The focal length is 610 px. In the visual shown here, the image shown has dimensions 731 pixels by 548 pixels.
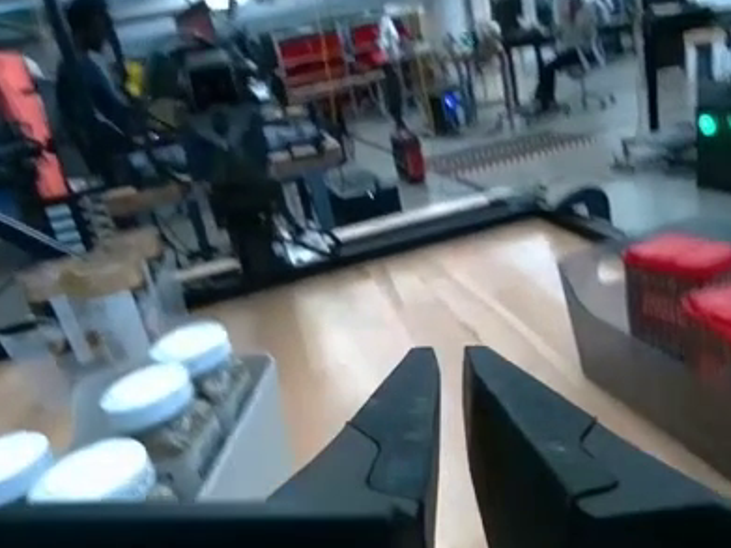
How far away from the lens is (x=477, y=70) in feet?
14.051

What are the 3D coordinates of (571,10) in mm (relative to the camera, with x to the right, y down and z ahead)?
(1446, -1853, 4232)

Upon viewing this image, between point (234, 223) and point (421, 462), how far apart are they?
27.37 inches

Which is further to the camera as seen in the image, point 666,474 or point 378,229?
point 378,229

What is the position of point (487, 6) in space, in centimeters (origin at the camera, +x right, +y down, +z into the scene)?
(84.0, -184.4, 417.8)

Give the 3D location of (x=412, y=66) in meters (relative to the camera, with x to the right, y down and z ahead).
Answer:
(0.323, -1.423, 4.176)

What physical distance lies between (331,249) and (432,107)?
12.153 ft

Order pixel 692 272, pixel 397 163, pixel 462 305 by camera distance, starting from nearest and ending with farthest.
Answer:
pixel 692 272
pixel 462 305
pixel 397 163

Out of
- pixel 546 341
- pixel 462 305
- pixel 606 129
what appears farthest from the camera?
pixel 606 129

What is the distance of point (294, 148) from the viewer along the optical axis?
2.033 feet

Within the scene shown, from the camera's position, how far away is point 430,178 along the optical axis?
3.624 m

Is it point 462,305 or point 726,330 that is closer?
point 726,330

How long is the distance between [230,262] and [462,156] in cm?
342.3

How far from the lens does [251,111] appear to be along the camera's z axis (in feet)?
1.855

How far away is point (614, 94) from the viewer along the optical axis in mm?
4427

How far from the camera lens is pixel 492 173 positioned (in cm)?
361.0

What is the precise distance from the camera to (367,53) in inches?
159.93

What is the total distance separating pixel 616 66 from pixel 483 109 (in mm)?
1024

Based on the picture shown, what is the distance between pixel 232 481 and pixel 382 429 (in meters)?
0.230

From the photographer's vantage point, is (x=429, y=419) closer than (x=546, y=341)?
Yes

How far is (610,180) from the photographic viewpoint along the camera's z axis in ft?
12.168

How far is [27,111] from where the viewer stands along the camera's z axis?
2.601m

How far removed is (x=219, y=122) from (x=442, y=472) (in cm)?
35.3
